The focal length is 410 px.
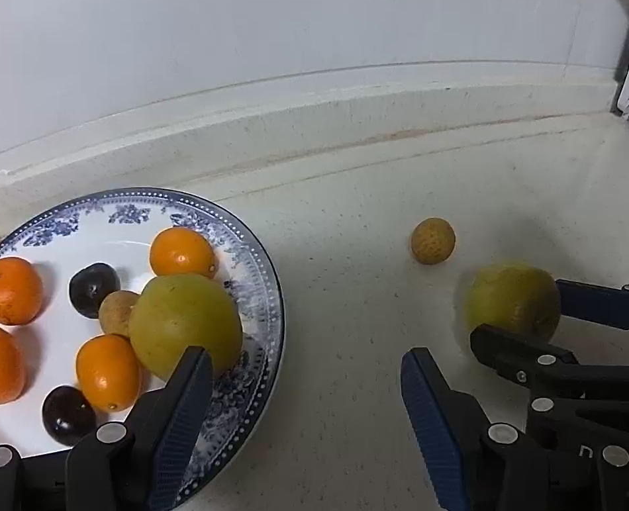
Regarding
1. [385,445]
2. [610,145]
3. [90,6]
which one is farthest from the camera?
[610,145]

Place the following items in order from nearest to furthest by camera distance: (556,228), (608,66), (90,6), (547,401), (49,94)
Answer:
(547,401) → (90,6) → (49,94) → (556,228) → (608,66)

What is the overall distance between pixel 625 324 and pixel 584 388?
7.3 cm

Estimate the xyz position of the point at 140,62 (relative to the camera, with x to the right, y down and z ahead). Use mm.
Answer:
(-111, -123, 222)

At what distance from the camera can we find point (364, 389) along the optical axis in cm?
17.8

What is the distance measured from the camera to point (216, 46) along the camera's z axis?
236 mm

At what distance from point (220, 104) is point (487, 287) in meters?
0.208

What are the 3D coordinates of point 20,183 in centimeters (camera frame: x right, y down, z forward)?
(-20.3, -4.9, 22.3)

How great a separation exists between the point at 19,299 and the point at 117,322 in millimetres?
69

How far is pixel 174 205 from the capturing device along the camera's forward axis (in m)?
0.245

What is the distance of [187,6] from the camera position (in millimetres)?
208

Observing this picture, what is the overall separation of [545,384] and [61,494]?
0.141 metres

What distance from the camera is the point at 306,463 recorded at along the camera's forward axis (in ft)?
0.503

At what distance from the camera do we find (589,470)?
62mm

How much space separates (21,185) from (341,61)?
24.9 centimetres

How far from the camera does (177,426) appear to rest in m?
0.085

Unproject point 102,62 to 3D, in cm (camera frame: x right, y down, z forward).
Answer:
(-13.3, -12.2, 21.0)

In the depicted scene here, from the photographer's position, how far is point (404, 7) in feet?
0.855

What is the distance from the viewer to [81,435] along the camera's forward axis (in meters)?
0.140

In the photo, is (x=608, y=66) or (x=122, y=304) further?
(x=608, y=66)

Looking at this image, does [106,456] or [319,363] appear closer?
[106,456]

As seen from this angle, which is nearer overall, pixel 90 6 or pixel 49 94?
pixel 90 6
